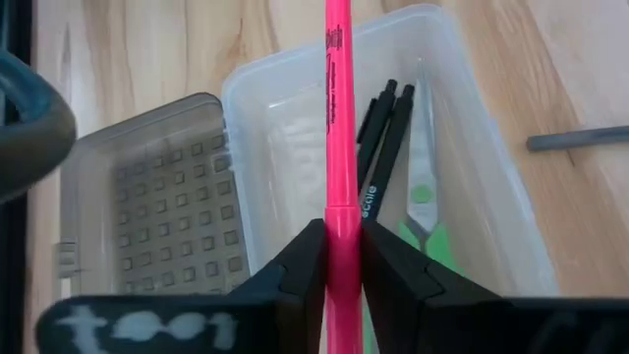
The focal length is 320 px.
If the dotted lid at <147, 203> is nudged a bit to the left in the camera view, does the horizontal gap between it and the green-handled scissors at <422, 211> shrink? no
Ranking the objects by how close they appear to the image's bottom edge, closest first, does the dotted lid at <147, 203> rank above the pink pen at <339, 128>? yes
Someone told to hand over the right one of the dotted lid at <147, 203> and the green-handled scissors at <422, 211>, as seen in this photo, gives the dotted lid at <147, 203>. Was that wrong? yes
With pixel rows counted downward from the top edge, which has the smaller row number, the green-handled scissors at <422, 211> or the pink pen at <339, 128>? the pink pen
